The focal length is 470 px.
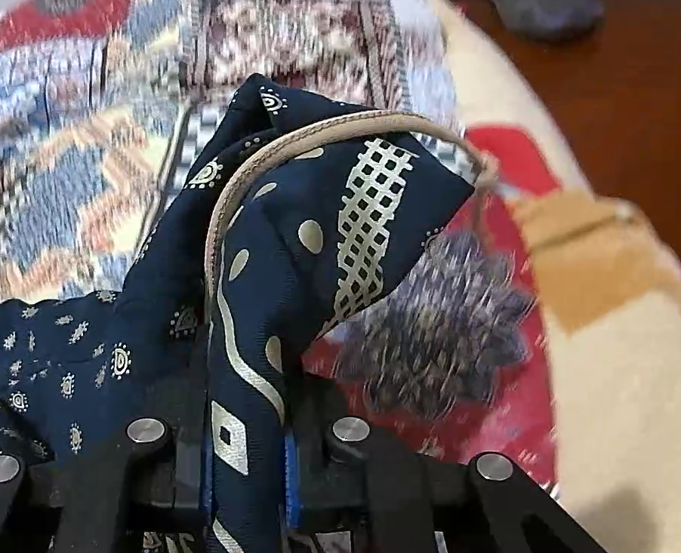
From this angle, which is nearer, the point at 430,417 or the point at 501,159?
the point at 430,417

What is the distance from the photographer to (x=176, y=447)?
0.240 ft

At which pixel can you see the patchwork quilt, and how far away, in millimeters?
(102,149), 352 millimeters

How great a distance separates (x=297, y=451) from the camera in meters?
0.077

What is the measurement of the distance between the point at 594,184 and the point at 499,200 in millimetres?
743

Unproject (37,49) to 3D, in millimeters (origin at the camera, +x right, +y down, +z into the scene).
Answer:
(-428, -328, 511)

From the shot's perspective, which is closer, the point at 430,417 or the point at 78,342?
the point at 78,342

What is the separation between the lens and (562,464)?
203 millimetres

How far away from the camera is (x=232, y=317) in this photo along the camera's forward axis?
0.092m

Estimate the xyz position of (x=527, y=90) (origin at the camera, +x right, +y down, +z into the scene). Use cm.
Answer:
(21.3, -19.2, 45.2)

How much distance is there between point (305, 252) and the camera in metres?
0.100

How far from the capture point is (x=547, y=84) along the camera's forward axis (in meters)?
1.046

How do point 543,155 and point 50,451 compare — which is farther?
point 543,155

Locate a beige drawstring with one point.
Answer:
[267,154]

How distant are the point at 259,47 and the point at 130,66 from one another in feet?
0.585

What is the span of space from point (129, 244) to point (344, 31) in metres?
0.311

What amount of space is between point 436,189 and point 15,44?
2.348 feet

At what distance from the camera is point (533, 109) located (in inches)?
16.95

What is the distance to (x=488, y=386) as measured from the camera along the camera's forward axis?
0.758 feet
